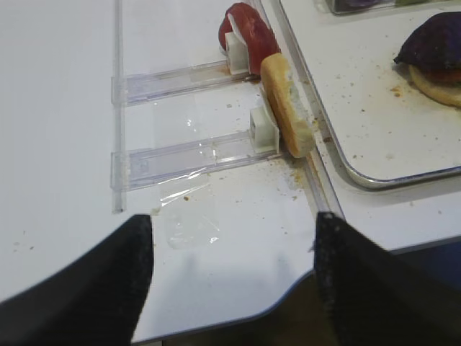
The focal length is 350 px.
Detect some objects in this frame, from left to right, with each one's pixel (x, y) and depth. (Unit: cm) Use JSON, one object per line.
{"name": "white plastic block", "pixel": [237, 50], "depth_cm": 35.1}
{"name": "red sausage", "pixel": [261, 42], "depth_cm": 33.9}
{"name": "white plastic block", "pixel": [264, 132], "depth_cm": 29.8}
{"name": "bread slice", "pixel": [282, 94], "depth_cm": 25.1}
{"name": "white tray", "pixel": [385, 132], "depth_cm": 32.5}
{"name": "dark purple cabbage leaf", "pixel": [435, 45], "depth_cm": 31.7}
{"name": "bread slice", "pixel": [446, 94], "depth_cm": 32.8}
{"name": "red sausage", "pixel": [448, 76], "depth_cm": 31.8}

